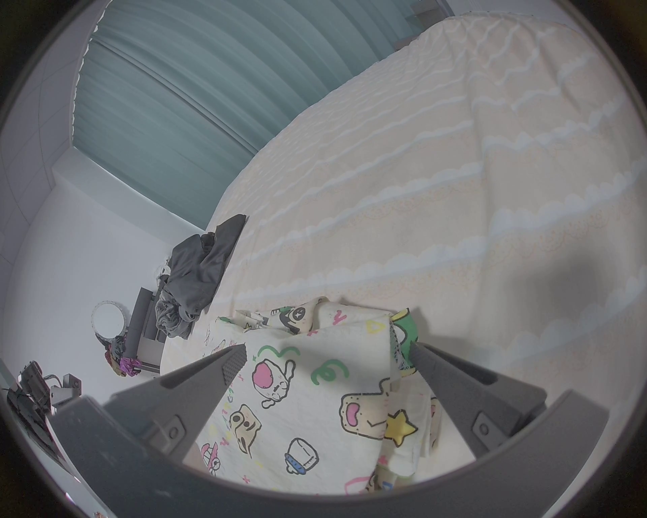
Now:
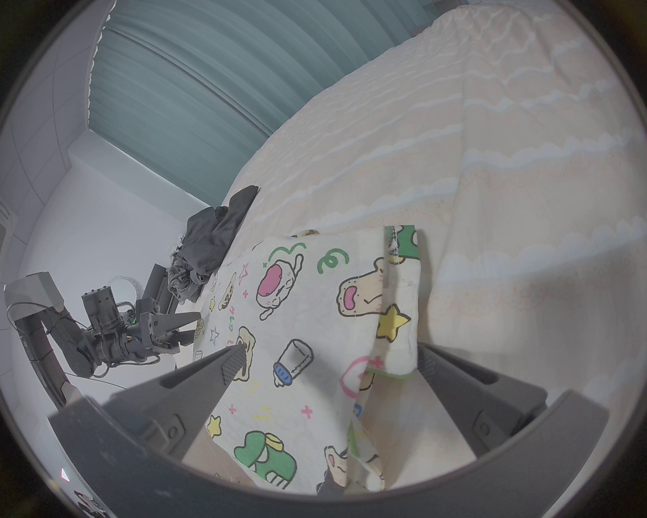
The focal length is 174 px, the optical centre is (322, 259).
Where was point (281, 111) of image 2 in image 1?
[266, 128]
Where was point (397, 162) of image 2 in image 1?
[411, 209]
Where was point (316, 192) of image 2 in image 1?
[316, 235]
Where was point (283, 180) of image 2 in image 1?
[274, 212]
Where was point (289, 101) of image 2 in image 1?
[273, 118]
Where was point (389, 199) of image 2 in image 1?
[407, 259]
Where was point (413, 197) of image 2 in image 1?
[435, 260]
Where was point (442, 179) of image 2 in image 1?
[467, 239]
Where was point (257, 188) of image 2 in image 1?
[245, 217]
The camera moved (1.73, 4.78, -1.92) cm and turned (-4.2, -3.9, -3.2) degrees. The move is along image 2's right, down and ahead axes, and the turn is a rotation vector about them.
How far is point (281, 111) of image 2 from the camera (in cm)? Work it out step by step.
Match in image 1: (266, 128)
Lens distortion: too large to triangulate
Depth by eye ≈ 117.3 cm
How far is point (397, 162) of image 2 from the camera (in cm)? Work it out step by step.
Match in image 1: (411, 209)
Lens distortion: too large to triangulate
Depth by eye ≈ 15.5 cm
